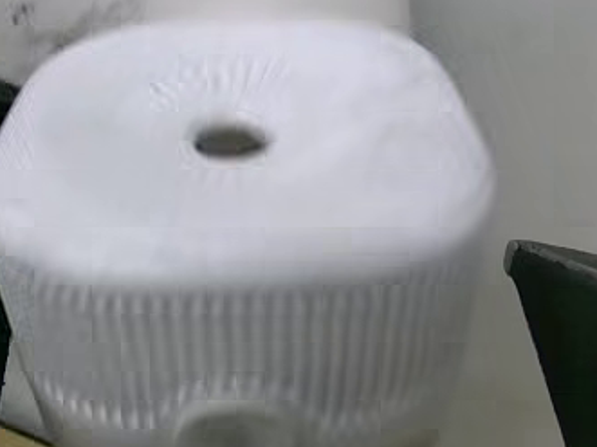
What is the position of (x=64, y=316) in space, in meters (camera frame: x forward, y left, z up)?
(0.070, 0.024, -0.010)

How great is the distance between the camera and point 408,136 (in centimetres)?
8.3

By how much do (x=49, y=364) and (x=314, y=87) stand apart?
1.80 inches

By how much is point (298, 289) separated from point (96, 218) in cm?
2.2

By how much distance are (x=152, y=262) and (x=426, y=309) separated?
0.031 m

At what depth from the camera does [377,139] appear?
0.082m

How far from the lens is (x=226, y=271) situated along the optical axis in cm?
6.5

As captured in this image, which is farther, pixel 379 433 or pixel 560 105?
pixel 560 105

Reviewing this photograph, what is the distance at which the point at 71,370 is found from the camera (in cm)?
7.3

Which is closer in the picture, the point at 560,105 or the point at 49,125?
the point at 49,125

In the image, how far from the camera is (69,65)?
9.1 cm

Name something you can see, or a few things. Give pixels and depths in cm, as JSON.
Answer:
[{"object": "white mosquito repellent heater", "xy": [237, 217], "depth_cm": 6.9}]

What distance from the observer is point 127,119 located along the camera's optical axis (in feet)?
0.273

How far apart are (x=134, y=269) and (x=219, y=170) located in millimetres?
15

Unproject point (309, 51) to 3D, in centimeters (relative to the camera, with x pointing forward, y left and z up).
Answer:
(9.4, -0.1, 2.3)

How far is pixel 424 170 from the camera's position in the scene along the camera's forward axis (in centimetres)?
7.9

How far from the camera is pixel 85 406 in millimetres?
75
